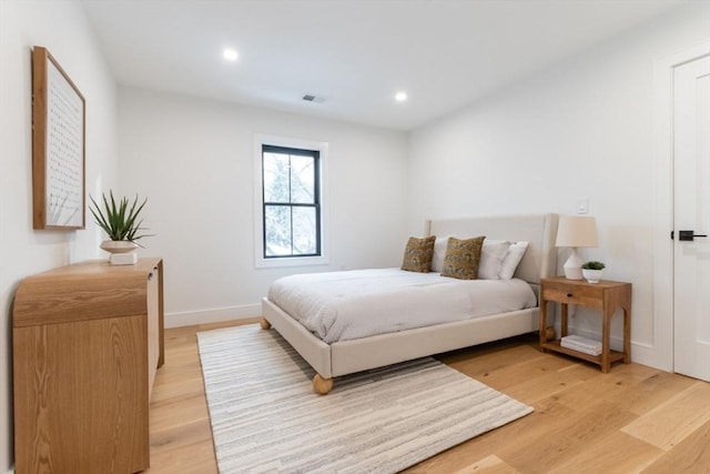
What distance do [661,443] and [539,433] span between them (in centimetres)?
54

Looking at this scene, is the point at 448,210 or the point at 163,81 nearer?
the point at 163,81

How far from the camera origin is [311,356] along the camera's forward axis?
215cm

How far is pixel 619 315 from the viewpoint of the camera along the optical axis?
2.61m

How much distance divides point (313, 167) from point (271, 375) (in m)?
2.89

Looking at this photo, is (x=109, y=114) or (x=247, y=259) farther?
(x=247, y=259)

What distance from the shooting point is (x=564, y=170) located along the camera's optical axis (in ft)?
9.79

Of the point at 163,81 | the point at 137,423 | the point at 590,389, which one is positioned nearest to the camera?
the point at 137,423

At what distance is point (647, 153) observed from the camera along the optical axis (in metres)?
2.43

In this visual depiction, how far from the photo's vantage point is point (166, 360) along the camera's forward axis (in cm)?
264

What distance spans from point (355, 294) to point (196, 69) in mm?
2593

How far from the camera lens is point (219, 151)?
3.79m

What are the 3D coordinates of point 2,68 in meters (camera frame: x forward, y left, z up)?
(1.24, 1.34, 0.64)

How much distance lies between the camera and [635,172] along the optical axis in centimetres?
250

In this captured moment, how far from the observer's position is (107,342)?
1.33 meters

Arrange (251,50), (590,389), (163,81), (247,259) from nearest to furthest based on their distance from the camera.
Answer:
1. (590,389)
2. (251,50)
3. (163,81)
4. (247,259)

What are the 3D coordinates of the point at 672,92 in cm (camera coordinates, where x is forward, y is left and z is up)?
(230, -226, 102)

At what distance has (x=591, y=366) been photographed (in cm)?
244

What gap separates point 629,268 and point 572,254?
0.38m

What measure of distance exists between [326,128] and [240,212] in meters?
1.63

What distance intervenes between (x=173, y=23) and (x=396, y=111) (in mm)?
2620

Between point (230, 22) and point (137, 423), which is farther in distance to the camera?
point (230, 22)

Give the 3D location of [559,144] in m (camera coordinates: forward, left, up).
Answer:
(3.03, -1.91, 0.86)
